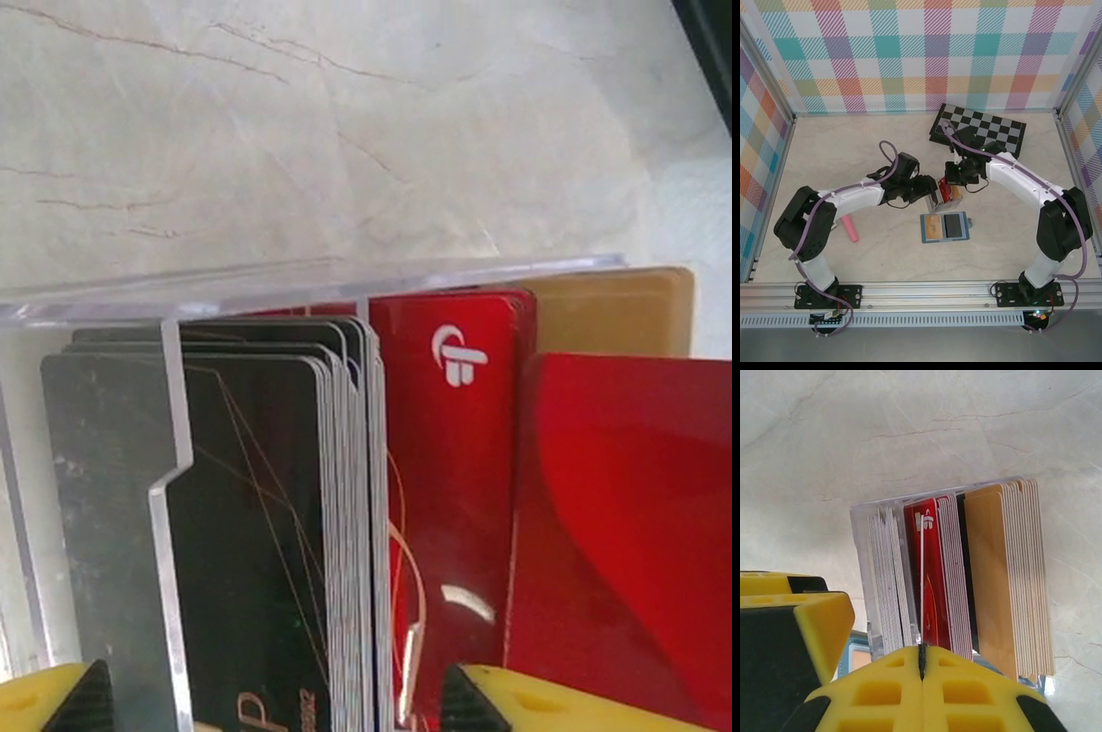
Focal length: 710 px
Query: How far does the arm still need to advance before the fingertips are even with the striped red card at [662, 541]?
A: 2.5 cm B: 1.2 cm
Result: A
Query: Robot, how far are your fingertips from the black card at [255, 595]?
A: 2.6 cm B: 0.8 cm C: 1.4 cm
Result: A
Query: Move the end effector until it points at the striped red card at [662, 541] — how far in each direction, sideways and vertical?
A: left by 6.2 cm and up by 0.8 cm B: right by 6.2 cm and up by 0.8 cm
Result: B
